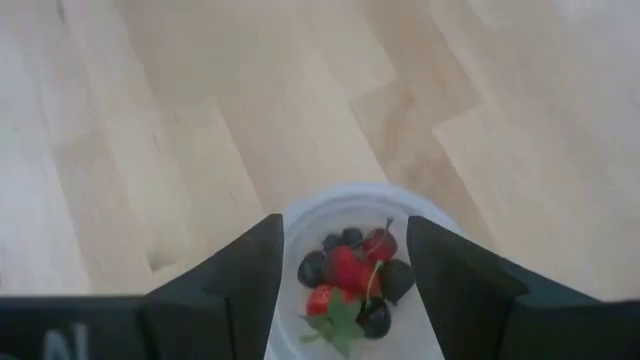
What is the distance between the camera and the surface at (296,266)? 0.217 metres
Need depth of the surface at (242,65) from the camera. 0.266 metres
Depth reading at the surface at (564,76)? 0.243 metres
What's the distance to the surface at (67,260) from the camera position? 0.242 metres
How far back from the lens is the surface at (369,57)? 0.259 metres
The surface at (182,215) is how far from the camera? 0.243 metres
